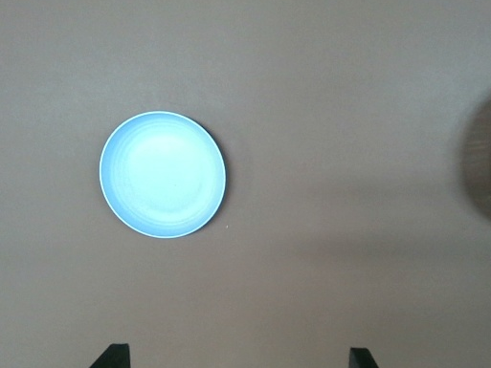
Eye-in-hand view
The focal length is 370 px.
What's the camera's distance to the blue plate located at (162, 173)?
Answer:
60.0 centimetres.
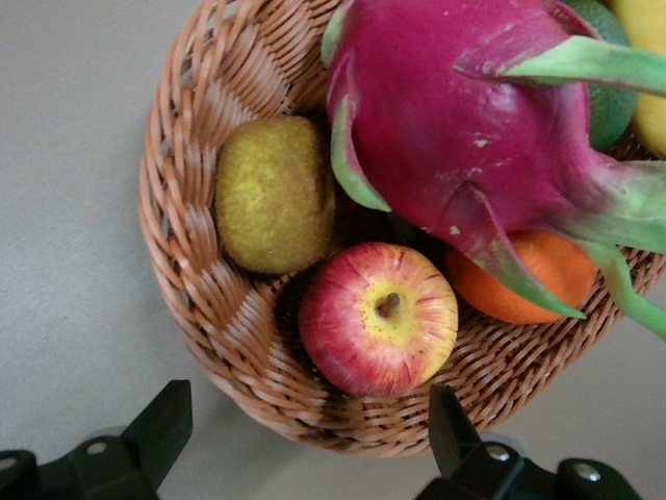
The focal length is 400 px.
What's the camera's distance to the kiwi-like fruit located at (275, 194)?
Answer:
15.7 centimetres.
